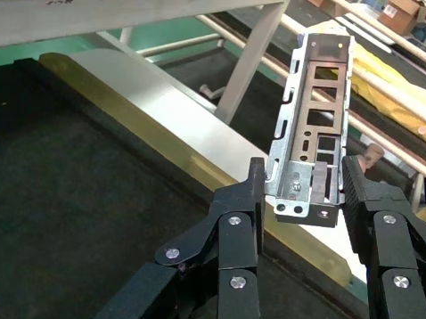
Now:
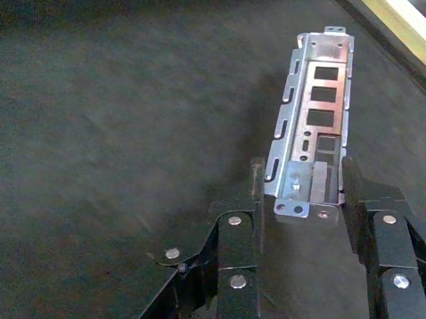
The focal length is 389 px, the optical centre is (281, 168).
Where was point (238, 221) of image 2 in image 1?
on the gripper
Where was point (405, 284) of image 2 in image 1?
on the gripper
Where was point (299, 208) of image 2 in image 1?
moved
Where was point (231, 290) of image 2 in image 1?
on the gripper
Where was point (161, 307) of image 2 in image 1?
on the gripper
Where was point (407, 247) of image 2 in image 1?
on the gripper
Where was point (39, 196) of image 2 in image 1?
out of view
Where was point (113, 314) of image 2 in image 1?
on the gripper
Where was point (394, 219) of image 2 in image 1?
on the gripper
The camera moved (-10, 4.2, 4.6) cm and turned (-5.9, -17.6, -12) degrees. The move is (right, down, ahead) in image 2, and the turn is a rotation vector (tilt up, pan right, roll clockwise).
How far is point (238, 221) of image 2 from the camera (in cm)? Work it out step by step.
In image 1: it moves with the camera, so can't triangulate
Depth by eye ≈ 12.0 cm
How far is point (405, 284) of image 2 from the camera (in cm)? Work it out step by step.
In image 1: it moves with the camera, so can't triangulate
Depth by eye ≈ 9.4 cm
